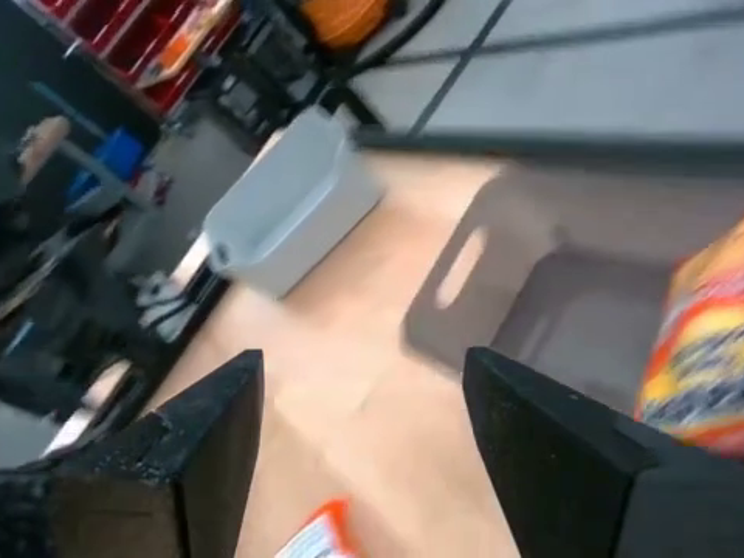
I can touch the orange Maruchan packet seen at (723, 397) with my fingertips by moving one hundred forty-seven millimetres to the right, fifty-two millimetres down and sixty-seven millimetres forward.
